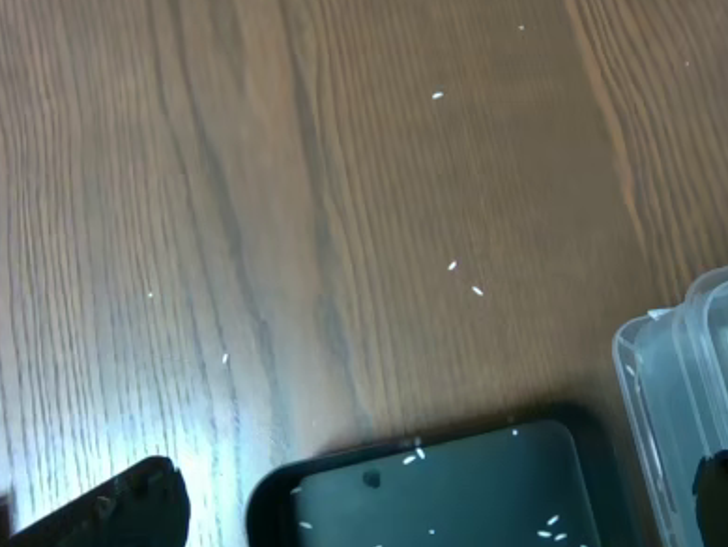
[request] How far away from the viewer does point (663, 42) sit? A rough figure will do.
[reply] 0.38 meters
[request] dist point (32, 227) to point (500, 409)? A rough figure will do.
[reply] 0.29 meters
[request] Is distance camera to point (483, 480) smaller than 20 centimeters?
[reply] No
